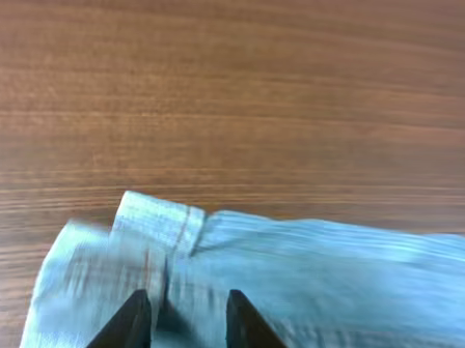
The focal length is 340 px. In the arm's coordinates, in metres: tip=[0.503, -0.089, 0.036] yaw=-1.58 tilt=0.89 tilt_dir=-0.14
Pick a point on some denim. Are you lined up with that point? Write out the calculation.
Denim: at (379, 300)
Going straight down, the gripper lands at: (169, 316)
Gap right in the image: about 0.100 m
Gap up in the image: about 0.009 m
Image right, in the arm's axes = (cos(yaw), sin(yaw)) = (cos(-1.58), sin(-1.58)) = (-0.009, -1.000)
Image up, in the arm's axes = (-sin(yaw), cos(yaw)) = (1.000, -0.009)
Move = gap right * image right + gap up * image up = 0.100 * (-0.009, -1.000) + 0.009 * (1.000, -0.009) = (0.008, -0.100) m
New position = tip + move = (0.503, -0.089) + (0.008, -0.100) = (0.511, -0.189) m
Distance to move = sqrt(0.008^2 + (-0.100)^2) = 0.100 m
Lined up (within 0.02 m)? 0.100 >= 0.02, so no
